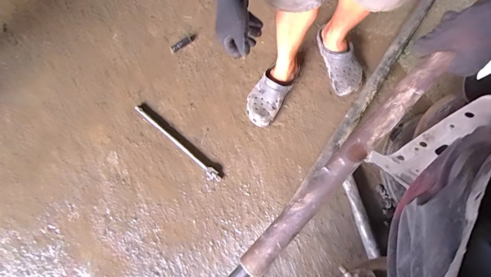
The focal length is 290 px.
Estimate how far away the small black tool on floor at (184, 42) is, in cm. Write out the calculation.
Endpoints: (171, 51), (196, 34)
Physical span: about 10.6 cm
Apparent span = sqrt((196 - 171)^2 + (51 - 34)^2) = 30 px
Distance from the camera = focal length * physical span / apparent span = 290 * 10.6 / 30 = 102.5 cm
